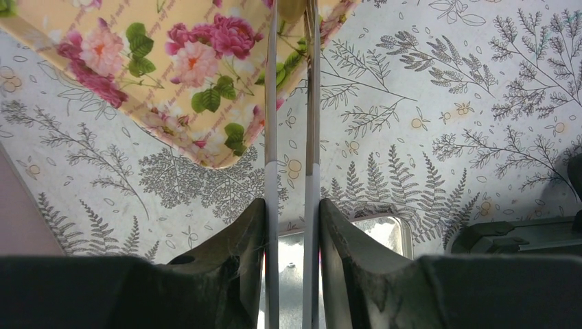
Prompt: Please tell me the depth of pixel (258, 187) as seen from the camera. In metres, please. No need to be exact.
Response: It's roughly 0.25 metres from the lens.

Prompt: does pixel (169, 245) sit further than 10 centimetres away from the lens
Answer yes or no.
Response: yes

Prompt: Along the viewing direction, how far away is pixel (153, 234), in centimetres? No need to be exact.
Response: It's 25 centimetres away.

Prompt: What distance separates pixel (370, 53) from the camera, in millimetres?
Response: Roughly 234 millimetres.

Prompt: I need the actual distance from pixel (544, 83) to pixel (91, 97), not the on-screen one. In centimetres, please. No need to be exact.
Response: Estimated: 37 centimetres.

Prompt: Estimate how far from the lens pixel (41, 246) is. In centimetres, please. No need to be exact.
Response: Maybe 22 centimetres.

